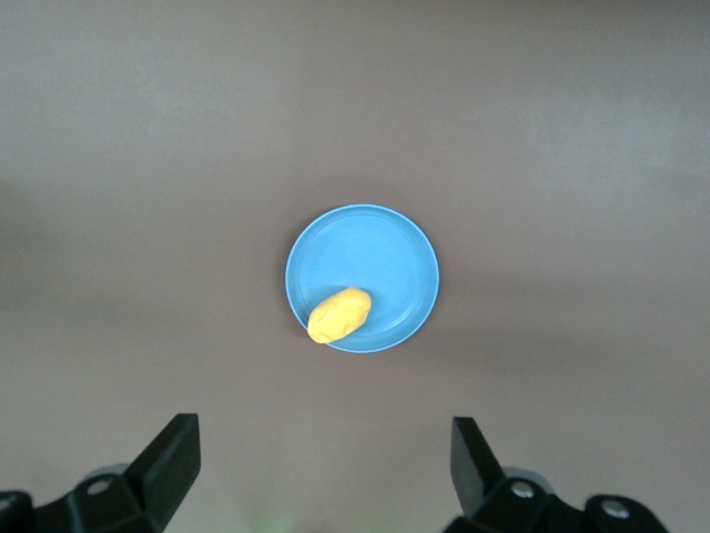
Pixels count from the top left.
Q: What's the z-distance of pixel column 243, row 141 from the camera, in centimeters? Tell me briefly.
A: Looking through the camera, pixel column 243, row 141 is about 53.4 centimeters away.
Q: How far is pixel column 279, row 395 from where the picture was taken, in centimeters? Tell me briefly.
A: From where the picture was taken, pixel column 279, row 395 is about 61.5 centimeters away.
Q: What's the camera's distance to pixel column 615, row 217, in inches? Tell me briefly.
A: Pixel column 615, row 217 appears at a camera distance of 22.1 inches.
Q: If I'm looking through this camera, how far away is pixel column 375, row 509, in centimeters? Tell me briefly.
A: The depth of pixel column 375, row 509 is 66.0 centimeters.
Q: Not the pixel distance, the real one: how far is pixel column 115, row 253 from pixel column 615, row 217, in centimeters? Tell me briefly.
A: The 3D distance between pixel column 115, row 253 and pixel column 615, row 217 comes to 66.1 centimeters.
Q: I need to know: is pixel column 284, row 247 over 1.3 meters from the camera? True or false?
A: false
